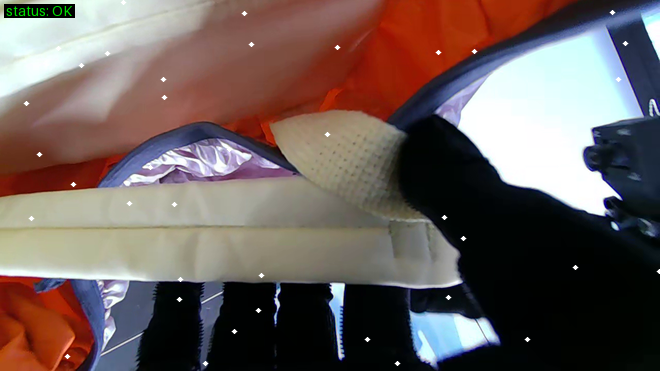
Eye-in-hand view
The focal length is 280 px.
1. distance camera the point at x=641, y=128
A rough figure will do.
16 centimetres.
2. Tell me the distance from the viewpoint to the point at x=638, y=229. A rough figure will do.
18 centimetres.
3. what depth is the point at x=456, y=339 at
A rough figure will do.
83 centimetres.
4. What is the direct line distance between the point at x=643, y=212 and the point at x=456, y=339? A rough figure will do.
81 centimetres.
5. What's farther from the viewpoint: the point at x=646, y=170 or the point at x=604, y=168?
The point at x=604, y=168.
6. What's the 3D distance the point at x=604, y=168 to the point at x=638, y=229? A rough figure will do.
4 centimetres.
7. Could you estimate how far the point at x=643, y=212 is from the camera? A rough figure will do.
18 centimetres.
